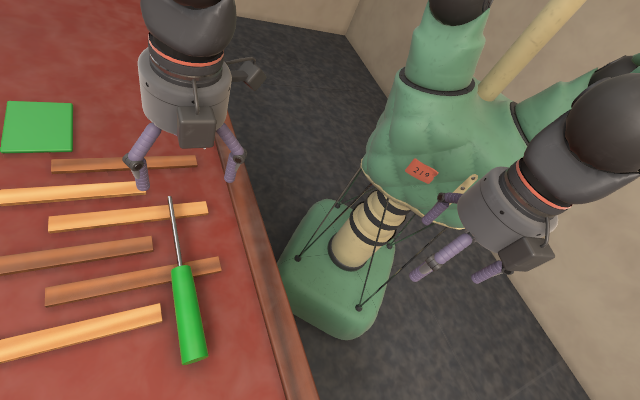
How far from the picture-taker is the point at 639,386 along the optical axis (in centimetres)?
141.1

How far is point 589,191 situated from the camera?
26.8cm

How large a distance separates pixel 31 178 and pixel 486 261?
2034 mm

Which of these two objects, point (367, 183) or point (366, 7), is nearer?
point (367, 183)

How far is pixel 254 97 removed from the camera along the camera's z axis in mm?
2020

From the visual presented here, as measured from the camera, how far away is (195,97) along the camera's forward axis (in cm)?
28.4

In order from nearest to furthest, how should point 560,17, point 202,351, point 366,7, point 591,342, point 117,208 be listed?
point 202,351 < point 117,208 < point 560,17 < point 591,342 < point 366,7

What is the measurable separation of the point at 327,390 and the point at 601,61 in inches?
70.77

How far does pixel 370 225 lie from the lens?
1073mm

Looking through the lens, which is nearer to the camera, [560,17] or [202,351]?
[202,351]

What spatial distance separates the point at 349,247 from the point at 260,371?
718 mm

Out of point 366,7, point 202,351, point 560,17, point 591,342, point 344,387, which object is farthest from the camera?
point 366,7

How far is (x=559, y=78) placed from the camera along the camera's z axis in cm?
155.7

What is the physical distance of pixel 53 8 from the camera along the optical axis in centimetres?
80.1

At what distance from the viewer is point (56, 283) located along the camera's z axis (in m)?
0.47

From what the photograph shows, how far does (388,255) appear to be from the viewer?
55.06 inches

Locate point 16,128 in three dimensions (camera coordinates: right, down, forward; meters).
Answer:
(-0.544, -0.128, 0.576)

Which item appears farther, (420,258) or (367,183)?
(367,183)

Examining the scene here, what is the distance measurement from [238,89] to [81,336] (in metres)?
1.81

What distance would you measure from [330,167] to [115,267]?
1.47 metres

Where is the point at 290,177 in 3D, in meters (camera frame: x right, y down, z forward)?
(-0.159, -0.121, 1.734)

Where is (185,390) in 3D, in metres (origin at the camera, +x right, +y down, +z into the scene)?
(-0.188, 0.266, 0.449)

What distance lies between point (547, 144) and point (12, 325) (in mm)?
662
